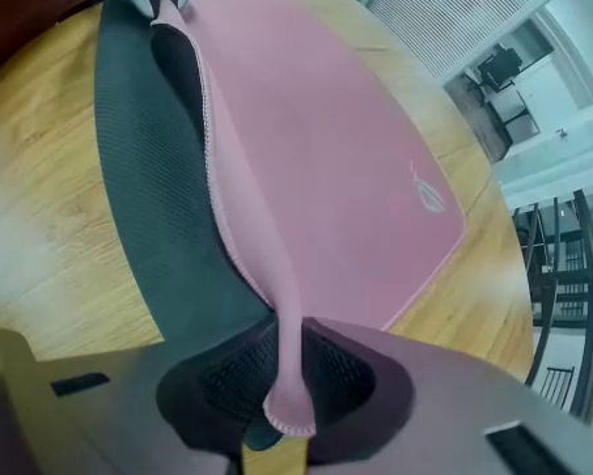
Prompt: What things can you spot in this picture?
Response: A pink mat with a dark underside, a round wooden table, gripper jaws, and some dark chairs in the background.

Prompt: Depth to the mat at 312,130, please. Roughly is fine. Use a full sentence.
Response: Measured from the camera, the mat at 312,130 is 141 mm away.

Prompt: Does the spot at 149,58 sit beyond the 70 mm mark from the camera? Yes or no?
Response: yes

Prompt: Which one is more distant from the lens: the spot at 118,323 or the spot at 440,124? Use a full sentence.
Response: Between the spot at 118,323 and the spot at 440,124, the more distant from the lens is the spot at 440,124.

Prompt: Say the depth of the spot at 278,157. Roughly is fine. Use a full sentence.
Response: The camera depth at the spot at 278,157 is 133 mm.

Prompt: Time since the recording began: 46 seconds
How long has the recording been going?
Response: The recording has been going for 46 seconds.

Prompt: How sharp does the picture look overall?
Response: Rather soft and slightly blurry

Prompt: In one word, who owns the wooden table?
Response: Unknown

